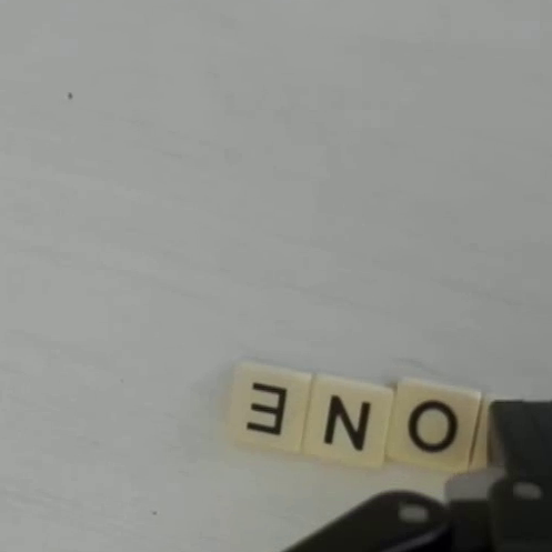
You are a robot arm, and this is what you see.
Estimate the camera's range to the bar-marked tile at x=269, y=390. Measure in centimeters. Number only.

18.9

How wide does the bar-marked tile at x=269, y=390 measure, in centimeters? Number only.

1.8

